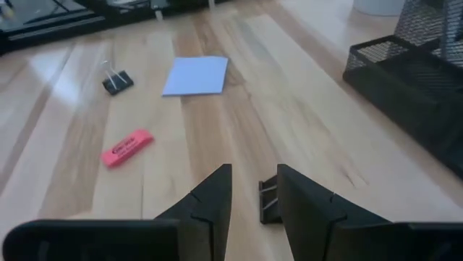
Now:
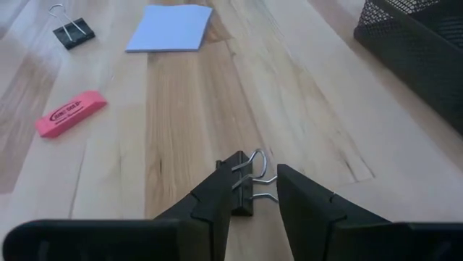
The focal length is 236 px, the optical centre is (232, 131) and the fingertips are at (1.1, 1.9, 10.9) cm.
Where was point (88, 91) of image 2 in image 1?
[139, 129]
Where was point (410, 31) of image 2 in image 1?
[382, 76]
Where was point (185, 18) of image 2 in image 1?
[206, 67]
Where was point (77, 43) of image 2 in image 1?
[119, 90]
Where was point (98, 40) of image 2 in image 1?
[136, 87]
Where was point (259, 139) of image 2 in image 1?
[279, 162]
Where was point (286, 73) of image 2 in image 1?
[294, 109]
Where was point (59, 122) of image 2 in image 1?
[121, 154]
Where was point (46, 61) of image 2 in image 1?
[96, 107]
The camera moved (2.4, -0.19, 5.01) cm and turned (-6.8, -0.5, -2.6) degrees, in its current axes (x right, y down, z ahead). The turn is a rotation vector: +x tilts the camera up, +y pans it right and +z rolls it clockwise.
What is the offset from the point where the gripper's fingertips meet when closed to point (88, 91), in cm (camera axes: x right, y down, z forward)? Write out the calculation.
In image 1: (139, 129)
Lens distortion: small
Without the rotation = (139, 129) rotated by (6.8, 0.5, 2.6) degrees = (141, 97)
Disparity in x = 141 − 88 = 53 px
Pixels from centre = 141 − 232 = -91 px
Depth = (focal length × move right − pixels from centre × move ahead) ÷ disparity = (236 × 2.4 − (-91) × 5.01) ÷ 53 = (566.4 − (-455.91)) ÷ 53 = 1022.31 ÷ 53 = 19.3 cm
Right of the camera ≈ -12.0 cm
Down from the camera ≈ -3.3 cm
Offset = (right, down, depth) − fingertips = (-12.0, -3.3, 19.3) − (1.1, 1.9, 10.9) = (-13.1, -5.2, 8.4) cm
Between the fingers? no
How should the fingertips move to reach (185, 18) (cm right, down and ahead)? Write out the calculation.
In image 1: (206, 67)
Lens distortion: small
Without the rotation = (206, 67) rotated by (6.8, 0.5, 2.6) degrees = (211, 35)
Disparity in x = 211 − 185 = 26 px
Pixels from centre = 211 − 232 = -21 px
Depth = (focal length × move right − pixels from centre × move ahead) ÷ disparity = (236 × 2.4 − (-21) × 5.01) ÷ 26 = (566.4 − (-105.21)) ÷ 26 = 671.61 ÷ 26 = 25.8 cm
Right of the camera ≈ -5.2 cm
Down from the camera ≈ -12.5 cm
Offset = (right, down, depth) − fingertips = (-5.2, -12.5, 25.8) − (1.1, 1.9, 10.9) = (-6.3, -14.4, 14.9) cm
Between the fingers? no
